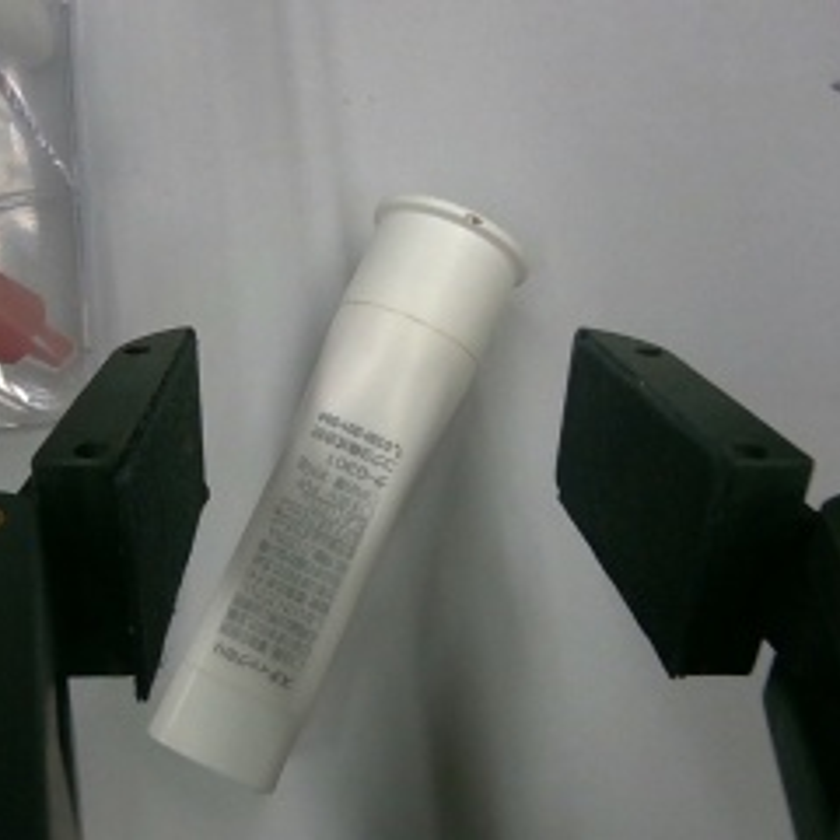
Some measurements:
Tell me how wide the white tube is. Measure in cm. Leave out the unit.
1.9
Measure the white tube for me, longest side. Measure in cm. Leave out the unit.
8.9
